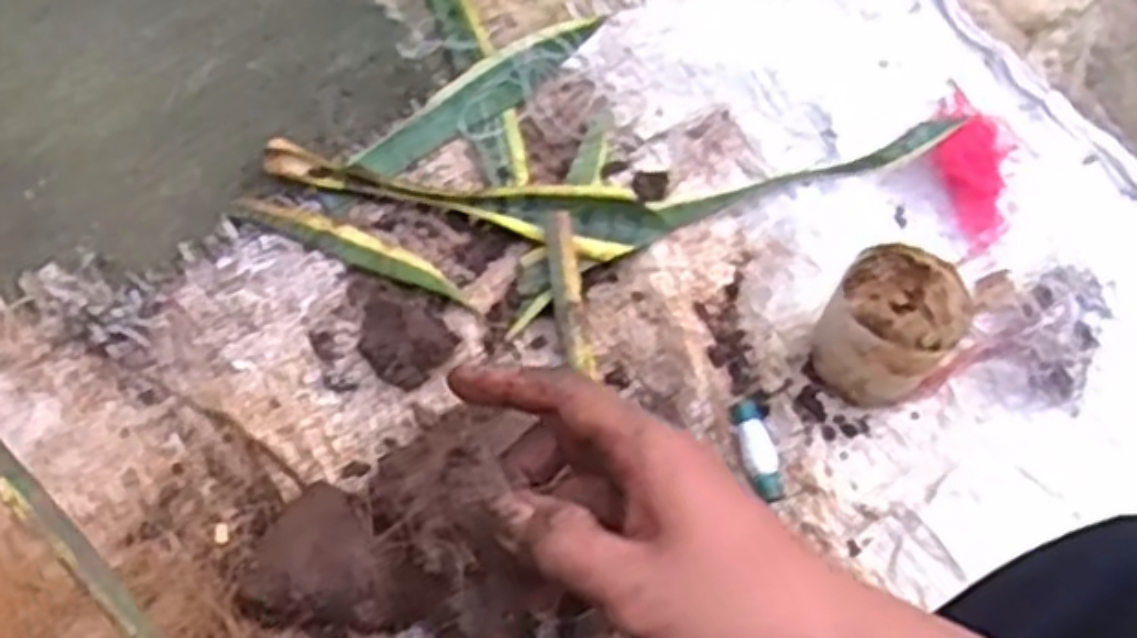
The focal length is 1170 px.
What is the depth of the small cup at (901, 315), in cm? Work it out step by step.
Edges: (938, 256), (842, 399)
Physical size ≈ 9.6 cm
Size in the image = sqrt((938 - 842)^2 + (399 - 256)^2) = 172 px
Distance from the camera = focal length * physical size / size in the image = 1170 * 9.6 / 172 = 65.3 cm
